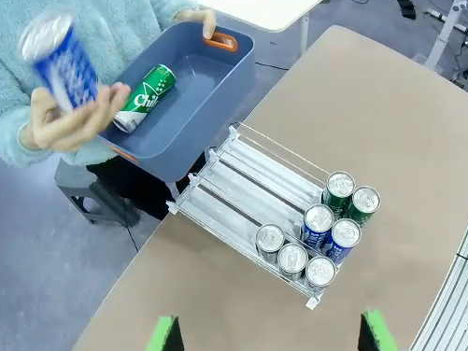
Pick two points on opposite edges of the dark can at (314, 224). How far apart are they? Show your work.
Physical size ~ 4.6 cm
Edges: (304, 220), (329, 231)
Apparent size = sqrt((329 - 304)**2 + (231 - 220)**2) = 27 px
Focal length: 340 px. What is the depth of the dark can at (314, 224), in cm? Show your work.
Depth = focal length * physical size / apparent size = 340 * 4.6 / 27 = 57.9 cm
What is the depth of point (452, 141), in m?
0.782
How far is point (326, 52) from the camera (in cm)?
88.5
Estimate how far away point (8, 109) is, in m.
0.414
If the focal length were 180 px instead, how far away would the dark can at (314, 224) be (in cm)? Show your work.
Depth = focal length * physical size / apparent size = 180 * 4.6 / 27 = 30.7 cm
